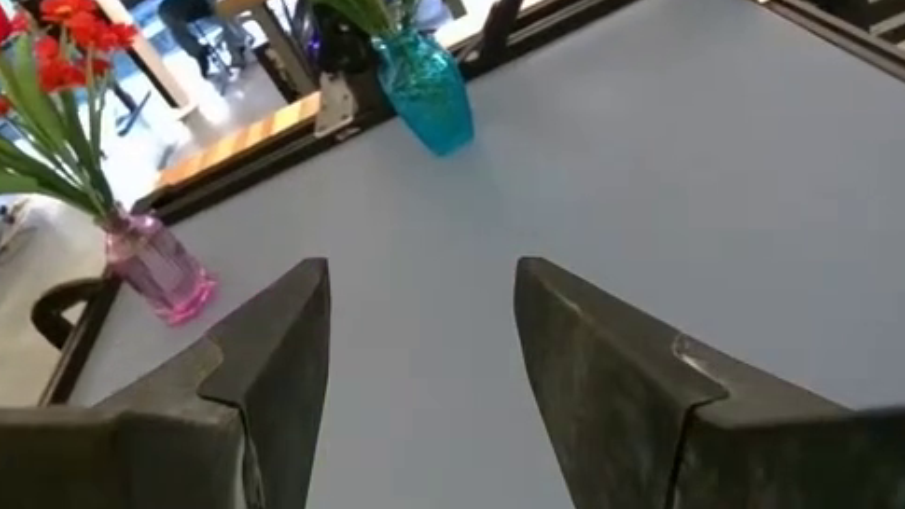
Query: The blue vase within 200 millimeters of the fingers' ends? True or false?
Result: false
